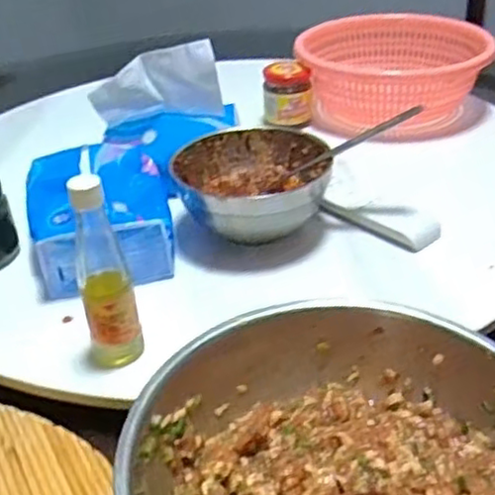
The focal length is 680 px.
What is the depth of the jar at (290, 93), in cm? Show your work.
Edges: (287, 59), (287, 127)
Actual size ≈ 7.8 cm
Size in pixels = 127 − 59 = 68 px
Distance = focal length × actual size / size in pixels = 680 × 7.8 / 68 = 78.0 cm
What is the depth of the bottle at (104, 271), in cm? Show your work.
Edges: (86, 173), (121, 367)
Actual size ≈ 13.0 cm
Size in pixels = √((121 − 86)² + (367 − 173)²) = 197 px
Distance = focal length × actual size / size in pixels = 680 × 13.0 / 197 = 44.9 cm
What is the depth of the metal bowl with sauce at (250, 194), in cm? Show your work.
Edges: (170, 173), (331, 173)
Actual size ≈ 14.5 cm
Size in pixels = 331 − 170 = 161 px
Distance = focal length × actual size / size in pixels = 680 × 14.5 / 161 = 61.2 cm
